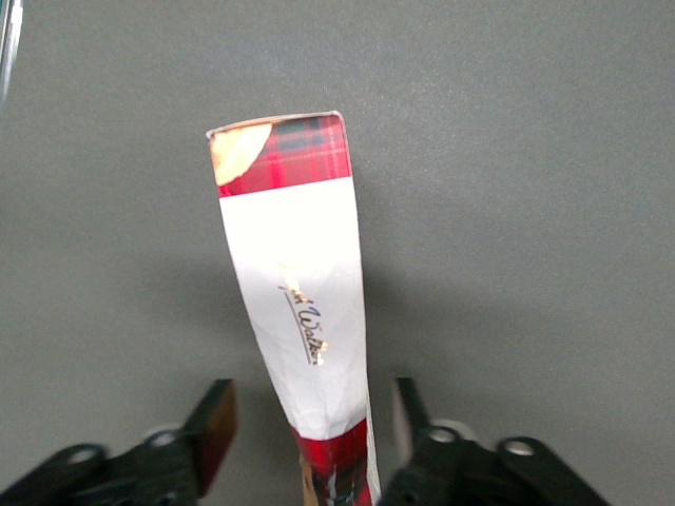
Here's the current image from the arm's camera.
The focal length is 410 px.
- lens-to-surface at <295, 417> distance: 0.13 meters
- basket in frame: N
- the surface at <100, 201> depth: 0.21 meters
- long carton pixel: <300, 295>
